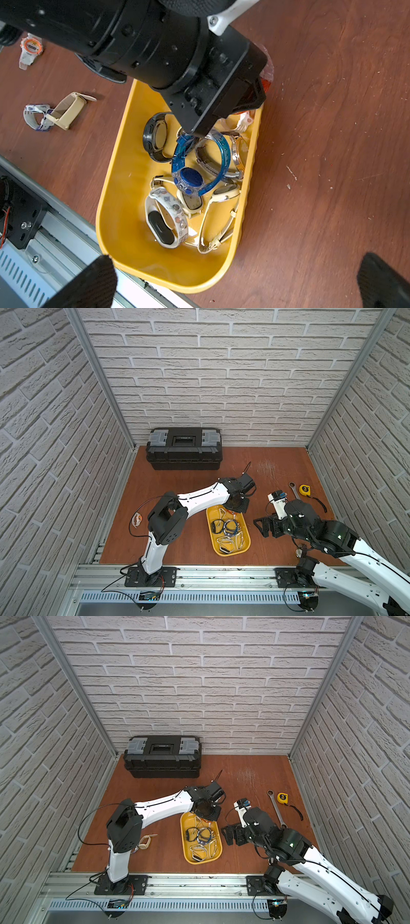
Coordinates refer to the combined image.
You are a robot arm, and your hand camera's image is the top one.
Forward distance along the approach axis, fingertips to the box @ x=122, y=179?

177 mm

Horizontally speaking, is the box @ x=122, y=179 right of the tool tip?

No

